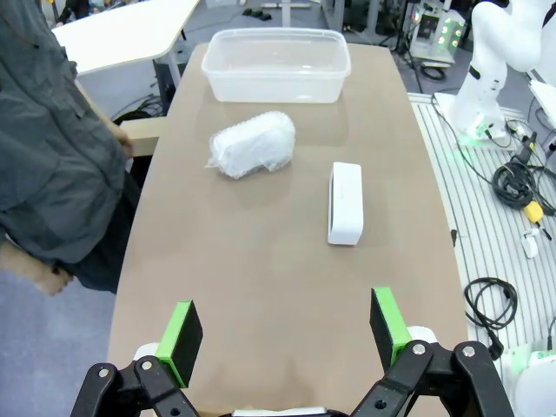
What's farther from the viewpoint: the bare white block clock located at (345, 203) or the point at (548, 258)? Answer: the point at (548, 258)
What's the depth to the bubble-wrapped clock located at (252, 143)? Report lengths in inches. Roughly is fine. Answer: 22 in
Taking depth into account, what's the distance between the bare white block clock located at (345, 203) and the bubble-wrapped clock located at (252, 143)? Report lengths in inches. Roughly is fine. Answer: 8 in
